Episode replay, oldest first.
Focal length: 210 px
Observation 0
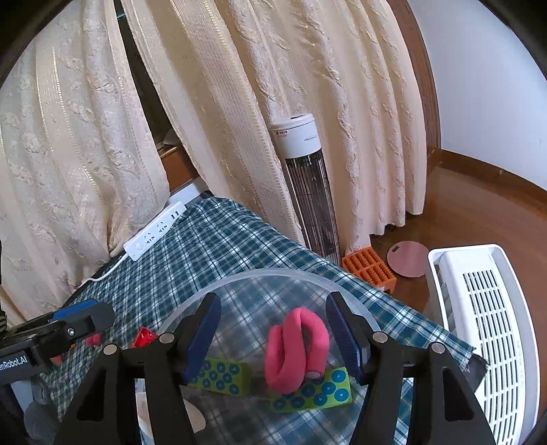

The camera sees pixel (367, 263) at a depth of 37in.
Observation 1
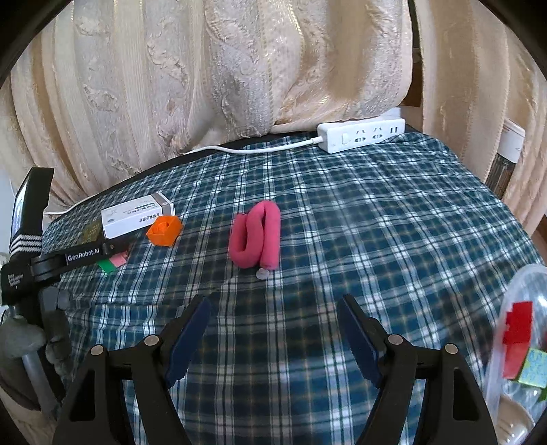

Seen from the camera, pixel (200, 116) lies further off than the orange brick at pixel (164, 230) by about 4in.
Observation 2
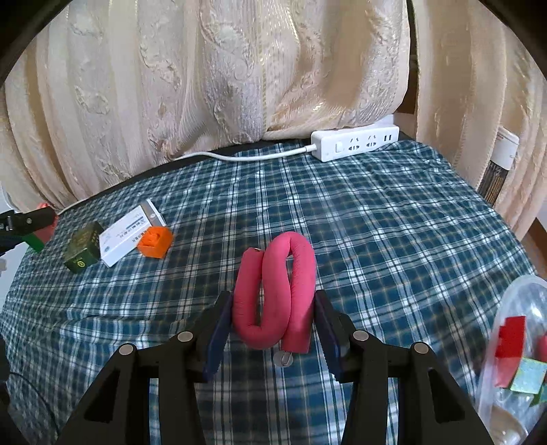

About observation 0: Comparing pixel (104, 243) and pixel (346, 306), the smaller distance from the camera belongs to pixel (346, 306).
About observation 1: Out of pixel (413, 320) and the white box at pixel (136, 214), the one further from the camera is the white box at pixel (136, 214).
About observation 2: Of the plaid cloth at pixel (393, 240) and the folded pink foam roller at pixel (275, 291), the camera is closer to the folded pink foam roller.
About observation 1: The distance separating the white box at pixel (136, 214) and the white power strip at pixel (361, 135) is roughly 14in.
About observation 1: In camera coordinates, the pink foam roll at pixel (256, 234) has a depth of 7in.
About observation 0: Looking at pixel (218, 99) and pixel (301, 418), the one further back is pixel (218, 99).
